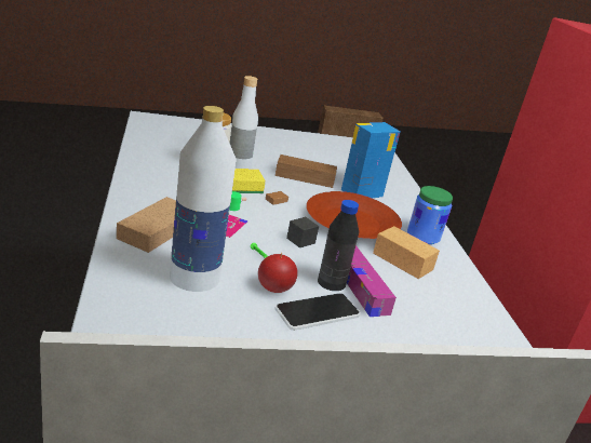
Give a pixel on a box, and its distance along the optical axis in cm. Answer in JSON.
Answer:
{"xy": [148, 226], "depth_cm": 115.4}

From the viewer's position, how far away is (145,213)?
47.03 inches

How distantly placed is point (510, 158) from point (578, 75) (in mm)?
466

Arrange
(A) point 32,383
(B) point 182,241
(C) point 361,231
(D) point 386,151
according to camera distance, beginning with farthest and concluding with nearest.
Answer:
1. (A) point 32,383
2. (D) point 386,151
3. (C) point 361,231
4. (B) point 182,241

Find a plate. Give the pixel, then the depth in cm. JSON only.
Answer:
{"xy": [367, 215], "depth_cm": 142.5}

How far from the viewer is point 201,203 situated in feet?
3.213

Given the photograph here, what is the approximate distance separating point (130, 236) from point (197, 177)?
257mm

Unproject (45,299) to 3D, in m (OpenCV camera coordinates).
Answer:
(-0.930, 0.292, 2.338)

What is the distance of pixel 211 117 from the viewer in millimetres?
943

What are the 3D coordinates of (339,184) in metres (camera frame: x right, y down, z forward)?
(0.113, -0.095, 1.566)

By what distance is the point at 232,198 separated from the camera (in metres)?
1.326

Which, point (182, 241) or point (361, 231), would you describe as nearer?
point (182, 241)

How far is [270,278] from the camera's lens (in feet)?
3.475

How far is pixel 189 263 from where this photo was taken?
1.032 m

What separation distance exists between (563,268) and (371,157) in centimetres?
100.5

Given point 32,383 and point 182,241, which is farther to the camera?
point 32,383

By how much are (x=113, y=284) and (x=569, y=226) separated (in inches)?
62.67

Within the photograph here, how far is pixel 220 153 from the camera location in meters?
0.958

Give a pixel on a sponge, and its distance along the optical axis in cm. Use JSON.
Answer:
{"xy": [249, 180], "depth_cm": 141.2}

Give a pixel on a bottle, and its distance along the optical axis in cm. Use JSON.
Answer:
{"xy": [339, 247], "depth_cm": 108.7}

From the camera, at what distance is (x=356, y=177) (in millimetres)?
1479
